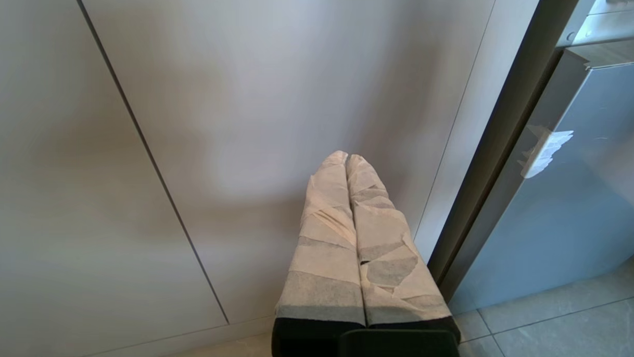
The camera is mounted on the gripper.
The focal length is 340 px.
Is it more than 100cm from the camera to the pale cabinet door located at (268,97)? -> No
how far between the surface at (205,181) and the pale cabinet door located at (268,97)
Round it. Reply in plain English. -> Straight-line distance, the surface at (205,181) to the pale cabinet door located at (268,97): 17cm.
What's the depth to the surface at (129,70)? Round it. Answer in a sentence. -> The distance from the camera to the surface at (129,70) is 37cm.
